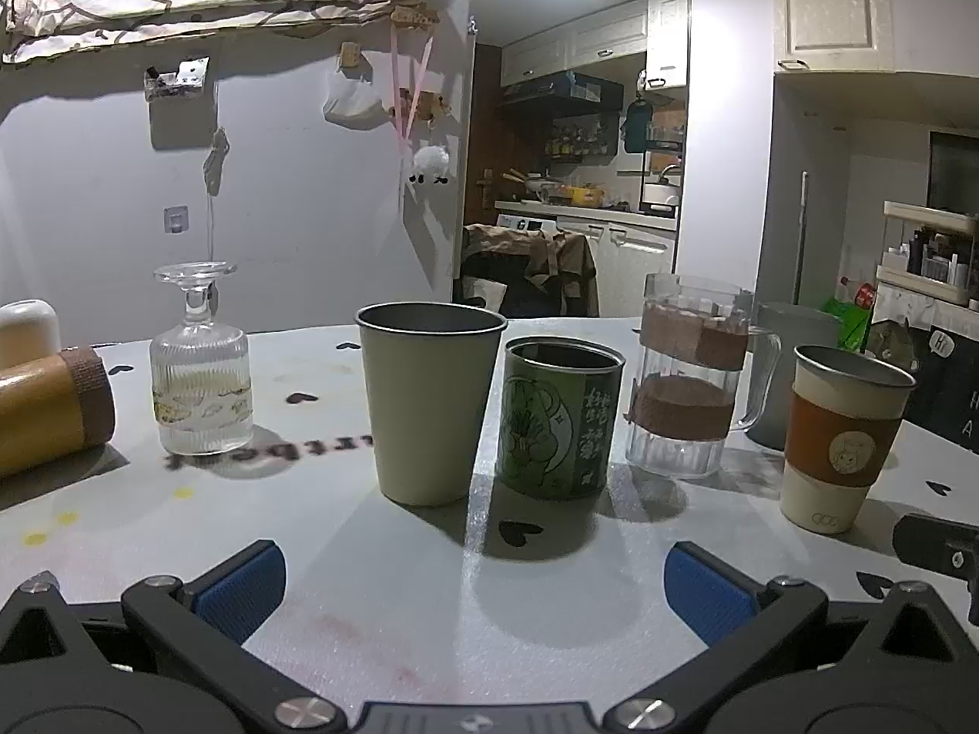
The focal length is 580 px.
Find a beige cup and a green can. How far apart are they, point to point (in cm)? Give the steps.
Beige cup: at (850, 400), depth ≈ 26.4 cm
Green can: at (559, 387), depth ≈ 31.1 cm
Difference across the image ≈ 15.8 cm
Depth difference = 31.1 − 26.4 = 4.7 cm
Distance = √(difference across the image² + depth difference²) = √(15.8² + 4.7²) = 16.5 cm
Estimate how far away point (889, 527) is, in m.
0.307
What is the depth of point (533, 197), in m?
3.166
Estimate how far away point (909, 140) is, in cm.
141.5
